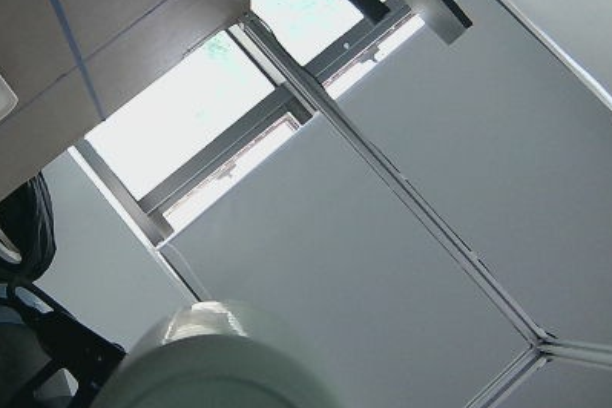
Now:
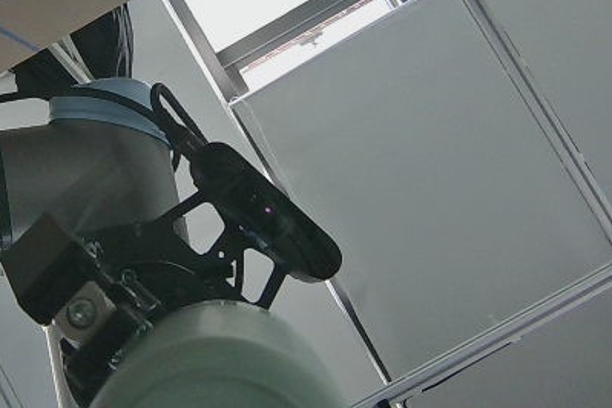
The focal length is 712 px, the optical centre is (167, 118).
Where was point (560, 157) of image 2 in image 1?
[455, 259]
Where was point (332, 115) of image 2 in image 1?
[257, 244]
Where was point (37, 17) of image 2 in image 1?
out of view
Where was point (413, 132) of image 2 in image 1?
[336, 247]
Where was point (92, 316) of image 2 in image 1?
out of view
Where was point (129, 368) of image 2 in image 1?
out of view
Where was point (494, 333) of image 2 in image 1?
out of view
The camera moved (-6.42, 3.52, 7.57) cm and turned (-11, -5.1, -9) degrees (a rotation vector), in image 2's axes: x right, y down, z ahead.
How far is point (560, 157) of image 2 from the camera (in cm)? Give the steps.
Same point in image 1: (455, 259)
Lens distortion: small
With the camera's turn undone = (455, 259) rotated by (11, 5.1, 9) degrees = (507, 172)
Disparity in x = 507 - 560 = -53 px
Pixels from centre = 507 - 167 = 340 px
Depth = (focal length * move right - pixels from centre * move ahead) / disparity = (712 * (-6.42) - 340 * 7.57) / (-53) = (-4571.04 - 2573.8) / (-53) = -7144.84 / (-53) = 134.8 cm
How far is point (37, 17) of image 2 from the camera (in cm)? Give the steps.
Same point in image 1: out of view, so can't triangulate
Depth ~ 122.3 cm
